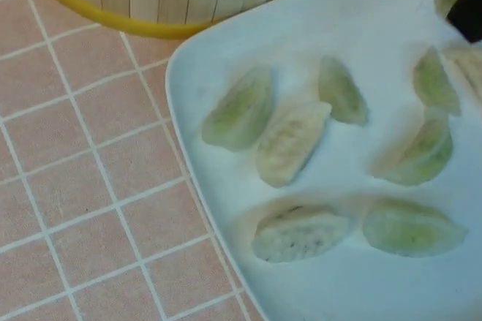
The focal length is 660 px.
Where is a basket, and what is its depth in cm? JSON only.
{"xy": [158, 7], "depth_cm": 40.5}
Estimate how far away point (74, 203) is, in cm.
41.1
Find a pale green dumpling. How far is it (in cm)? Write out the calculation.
Position in the image: (236, 121)
Endpoints: (225, 95), (265, 127)
Size in the image = sqrt((265 - 225)^2 + (127 - 95)^2) = 51 px
Actual size ≈ 3.2 cm
Depth = focal length * actual size / size in the image = 660 * 3.2 / 51 = 41.4 cm
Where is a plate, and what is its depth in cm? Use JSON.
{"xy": [363, 308], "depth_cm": 40.4}
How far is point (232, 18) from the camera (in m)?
0.415
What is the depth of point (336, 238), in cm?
39.6
